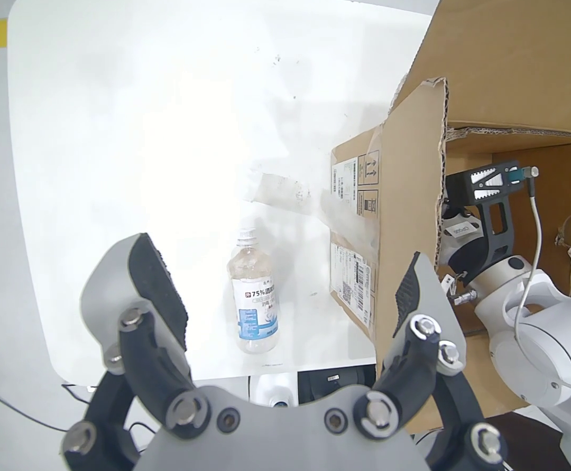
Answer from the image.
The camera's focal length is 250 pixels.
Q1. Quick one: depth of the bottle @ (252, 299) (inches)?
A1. 13.7 in

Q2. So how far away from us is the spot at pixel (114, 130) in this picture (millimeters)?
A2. 341 mm

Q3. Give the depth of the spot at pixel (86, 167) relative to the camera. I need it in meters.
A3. 0.343 m

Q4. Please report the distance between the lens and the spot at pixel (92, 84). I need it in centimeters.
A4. 32.7 cm

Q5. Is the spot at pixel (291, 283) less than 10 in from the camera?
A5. no

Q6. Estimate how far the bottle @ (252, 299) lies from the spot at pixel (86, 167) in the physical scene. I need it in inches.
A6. 11.7 in

